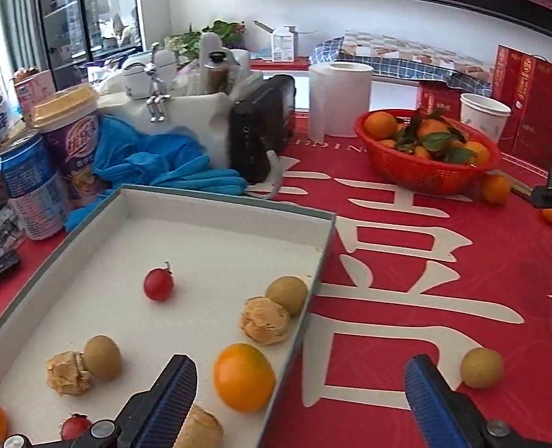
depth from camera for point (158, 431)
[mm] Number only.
73
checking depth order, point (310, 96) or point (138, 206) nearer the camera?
point (138, 206)
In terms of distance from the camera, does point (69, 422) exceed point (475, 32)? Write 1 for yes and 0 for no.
0
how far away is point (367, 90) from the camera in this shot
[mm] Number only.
420
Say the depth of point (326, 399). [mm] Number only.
165
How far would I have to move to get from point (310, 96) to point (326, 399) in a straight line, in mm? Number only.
368
